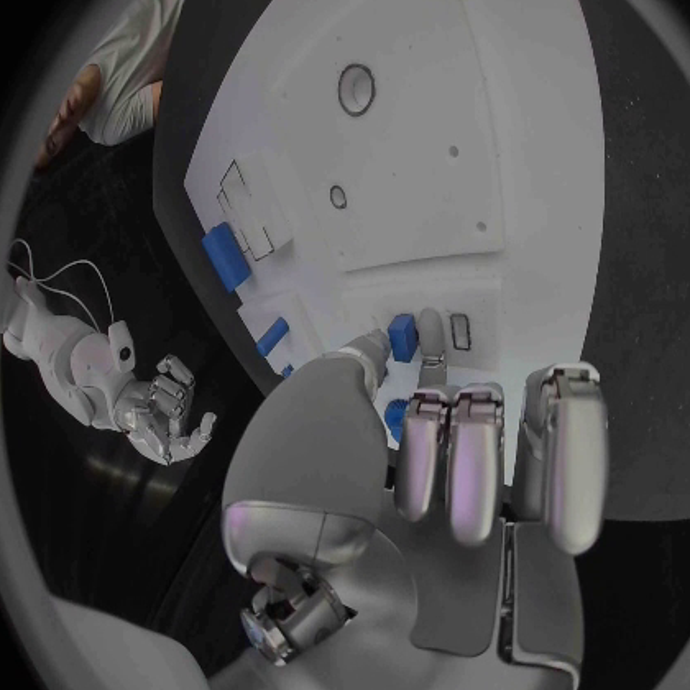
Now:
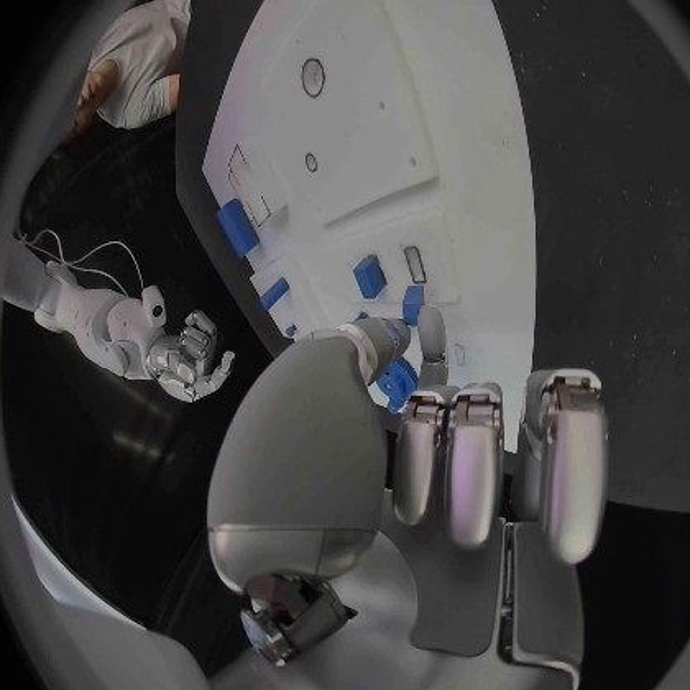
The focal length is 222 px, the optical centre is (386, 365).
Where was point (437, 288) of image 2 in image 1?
[482, 356]
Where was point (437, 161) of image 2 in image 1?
[505, 229]
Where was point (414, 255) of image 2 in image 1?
[462, 323]
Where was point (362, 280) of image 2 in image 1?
[398, 341]
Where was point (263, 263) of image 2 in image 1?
[254, 296]
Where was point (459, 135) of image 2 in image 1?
[534, 208]
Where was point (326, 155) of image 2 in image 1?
[361, 192]
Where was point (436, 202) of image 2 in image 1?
[494, 272]
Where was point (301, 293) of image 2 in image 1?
[304, 337]
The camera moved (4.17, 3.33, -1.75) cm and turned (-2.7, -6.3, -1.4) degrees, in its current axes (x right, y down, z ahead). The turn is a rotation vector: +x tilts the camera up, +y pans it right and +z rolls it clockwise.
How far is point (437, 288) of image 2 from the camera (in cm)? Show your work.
Match in image 1: (482, 356)
Lens distortion: too large to triangulate
Depth by eye ≈ 14.7 cm
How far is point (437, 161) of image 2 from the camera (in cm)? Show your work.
Match in image 1: (505, 229)
Lens distortion: too large to triangulate
Depth by eye ≈ 10.1 cm
